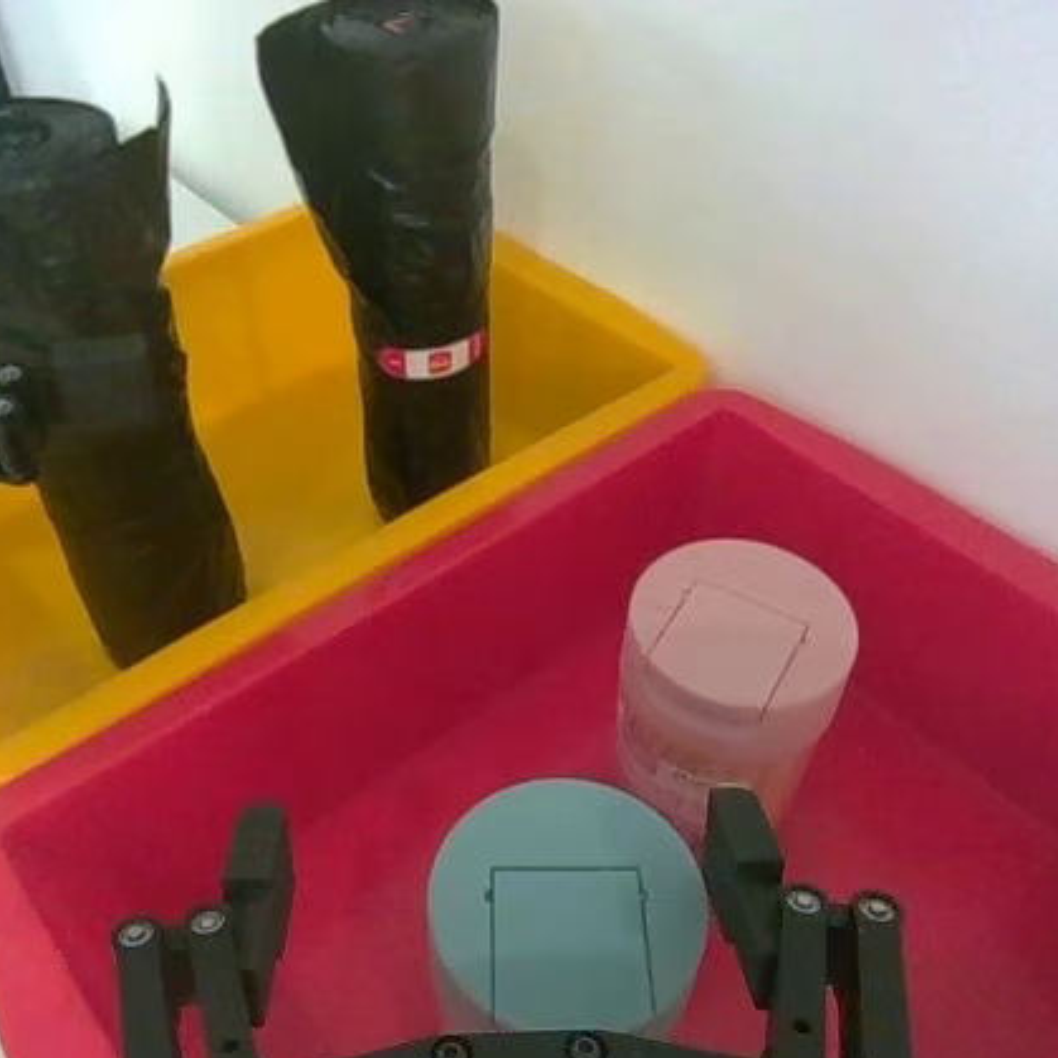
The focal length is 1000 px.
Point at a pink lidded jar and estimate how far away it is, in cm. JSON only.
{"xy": [736, 662], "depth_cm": 20.7}
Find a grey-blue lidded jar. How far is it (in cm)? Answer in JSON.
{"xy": [564, 943], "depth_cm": 16.6}
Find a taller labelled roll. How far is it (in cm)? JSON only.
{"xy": [405, 228], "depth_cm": 25.7}
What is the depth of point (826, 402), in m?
0.282
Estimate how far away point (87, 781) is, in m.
0.210
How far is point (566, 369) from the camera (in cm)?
34.2
